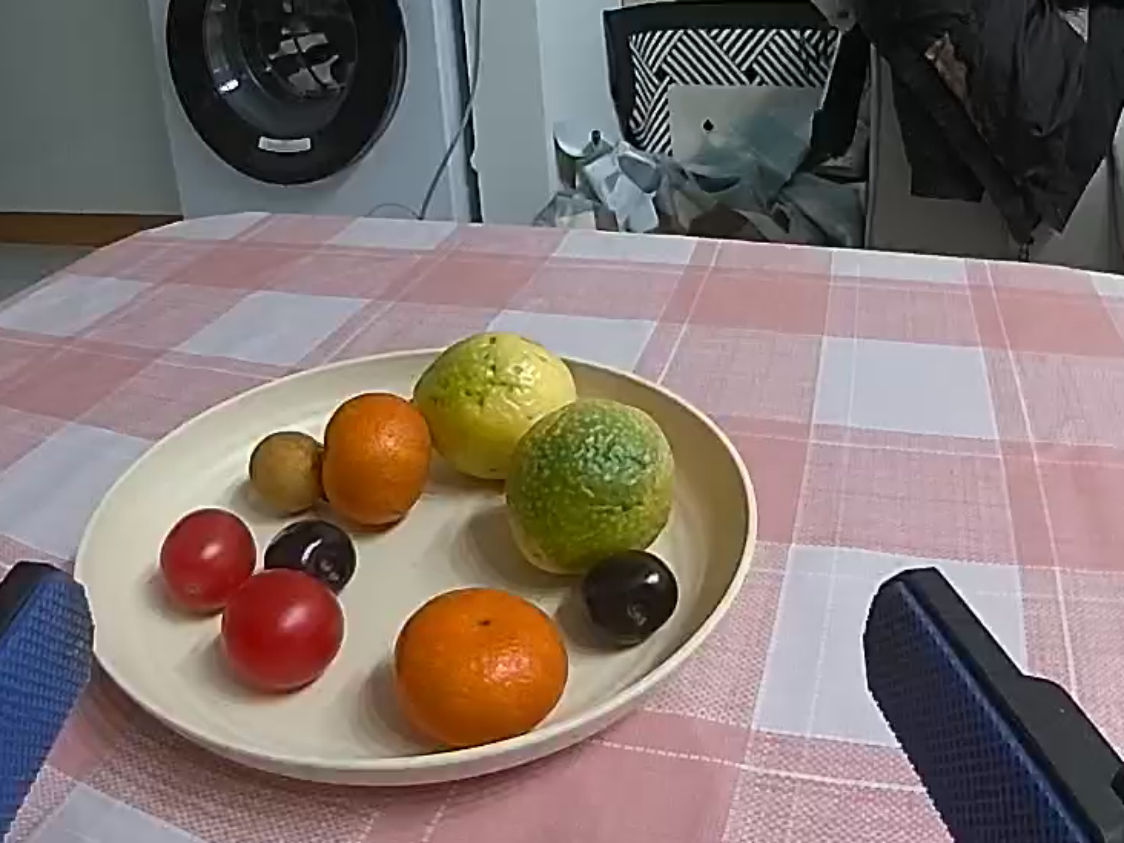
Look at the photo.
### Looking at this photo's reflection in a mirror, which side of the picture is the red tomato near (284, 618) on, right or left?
Right

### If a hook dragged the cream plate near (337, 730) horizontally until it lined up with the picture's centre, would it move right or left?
Right

